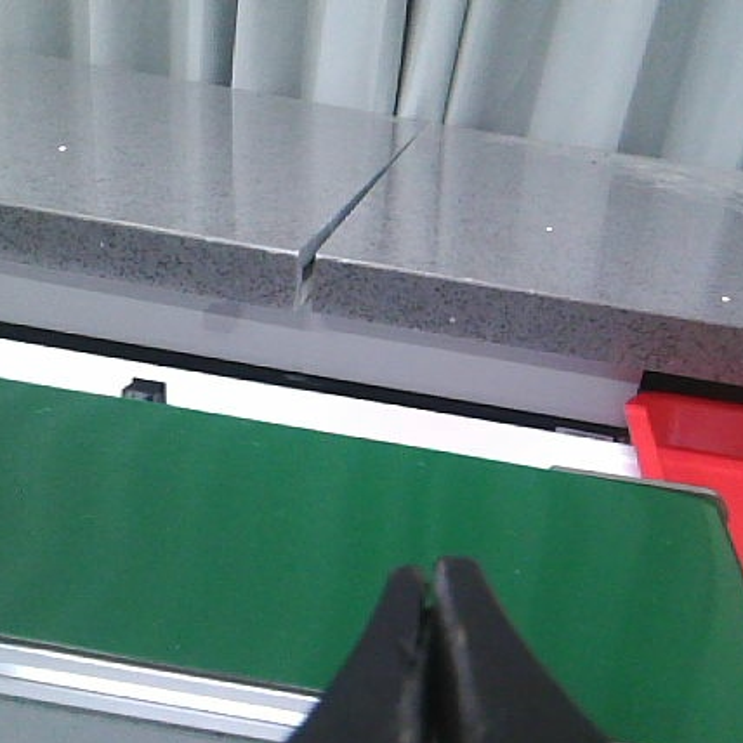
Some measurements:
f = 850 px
[INFO] the green conveyor belt side-to-side offset: 10 centimeters to the left
[INFO] the green conveyor belt range from camera: 30 centimeters
